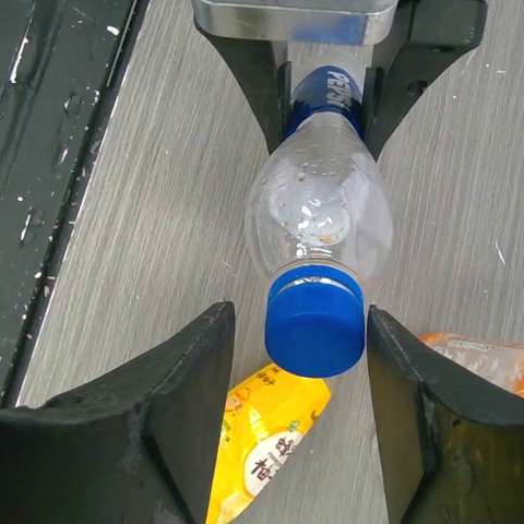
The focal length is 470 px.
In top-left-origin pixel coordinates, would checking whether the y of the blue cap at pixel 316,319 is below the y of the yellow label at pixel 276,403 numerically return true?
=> yes
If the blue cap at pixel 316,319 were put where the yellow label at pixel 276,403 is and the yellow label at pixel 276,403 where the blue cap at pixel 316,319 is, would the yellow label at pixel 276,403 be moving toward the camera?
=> yes
